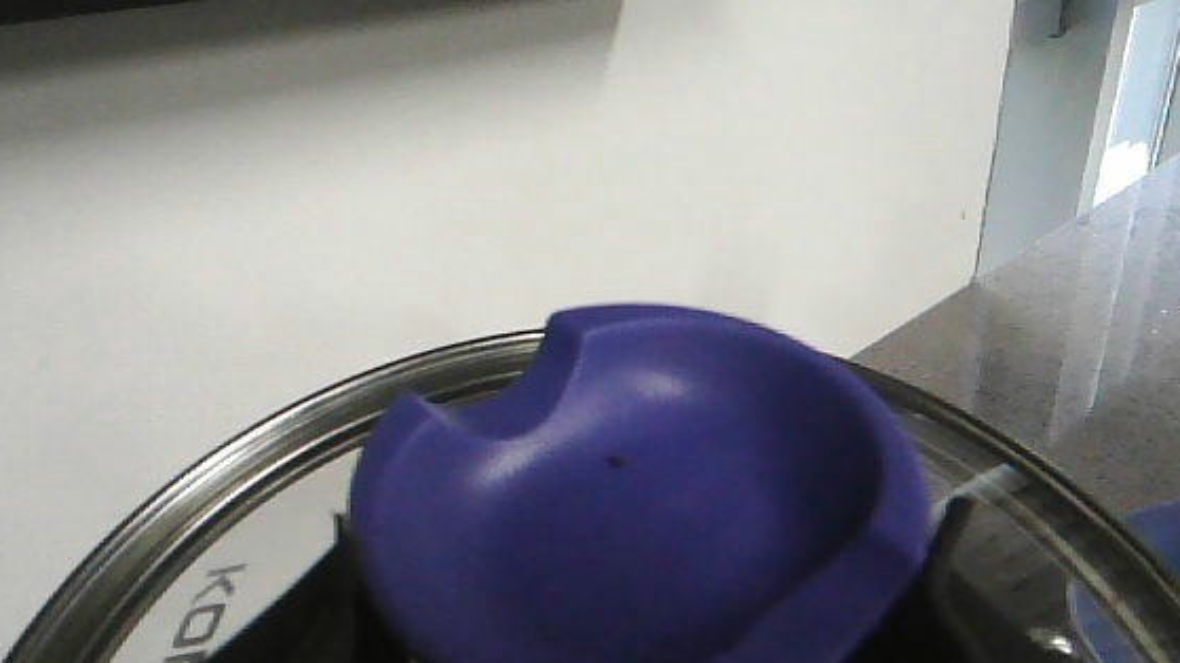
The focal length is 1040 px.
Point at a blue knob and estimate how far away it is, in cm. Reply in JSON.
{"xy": [649, 539], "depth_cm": 12.3}
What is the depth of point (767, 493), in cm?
12.6
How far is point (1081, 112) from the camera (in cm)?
161.2
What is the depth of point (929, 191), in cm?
72.5
